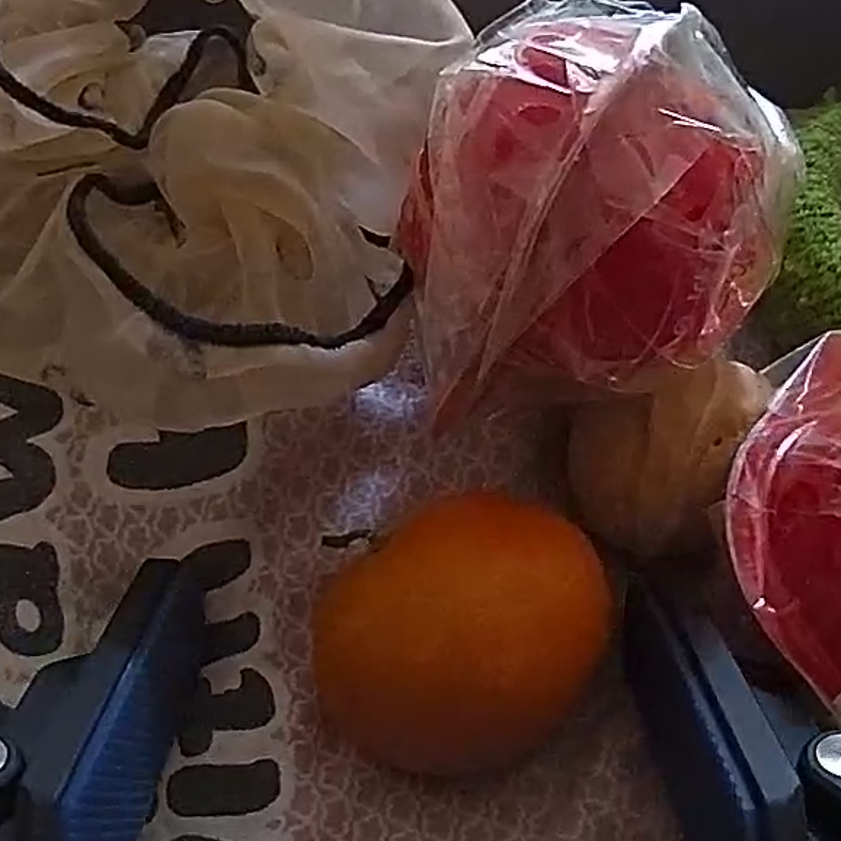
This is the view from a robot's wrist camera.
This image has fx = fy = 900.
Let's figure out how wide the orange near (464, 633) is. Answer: 38 mm
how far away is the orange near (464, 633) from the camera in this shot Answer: 97 mm
